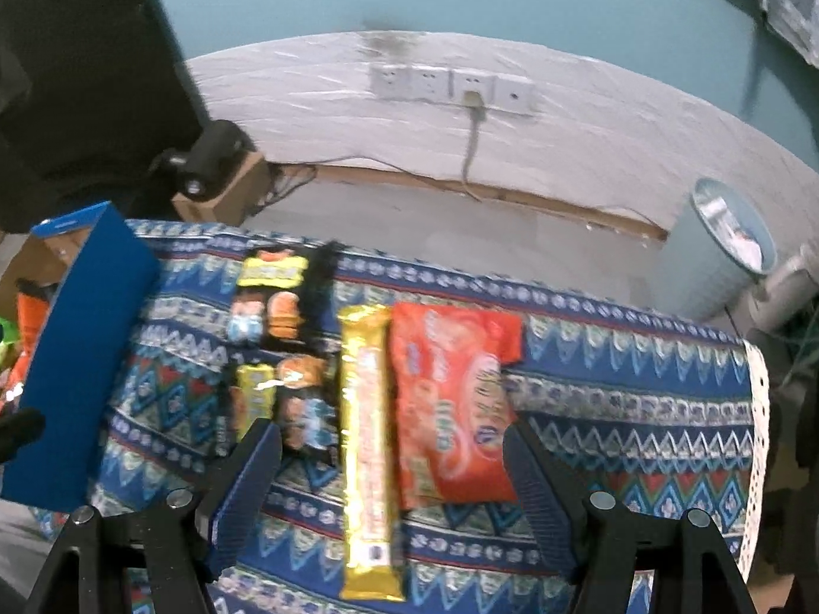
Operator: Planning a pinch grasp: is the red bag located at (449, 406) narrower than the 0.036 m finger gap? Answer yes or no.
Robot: No.
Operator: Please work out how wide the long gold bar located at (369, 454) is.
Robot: Approximately 3.8 cm.
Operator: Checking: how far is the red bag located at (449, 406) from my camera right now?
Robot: Approximately 23.6 cm.
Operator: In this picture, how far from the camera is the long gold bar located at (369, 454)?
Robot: Approximately 23.5 cm.
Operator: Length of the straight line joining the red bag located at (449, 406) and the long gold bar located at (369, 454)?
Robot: Approximately 6.2 cm.
